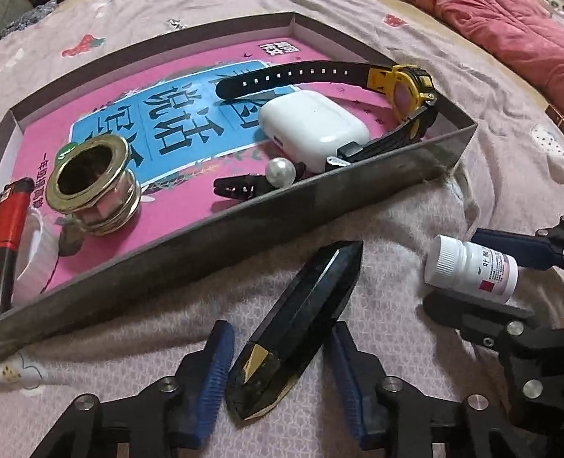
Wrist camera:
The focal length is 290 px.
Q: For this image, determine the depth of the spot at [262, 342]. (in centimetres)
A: Looks like 9.8 centimetres.
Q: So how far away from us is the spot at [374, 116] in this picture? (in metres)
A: Roughly 0.176 metres from the viewpoint.
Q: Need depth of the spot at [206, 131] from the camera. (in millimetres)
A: I'd estimate 161 millimetres.
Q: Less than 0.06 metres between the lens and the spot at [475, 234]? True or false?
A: false
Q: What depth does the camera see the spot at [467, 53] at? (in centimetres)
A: 33.5 centimetres or so.
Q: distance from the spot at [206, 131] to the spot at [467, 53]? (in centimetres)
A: Estimated: 44.7 centimetres.
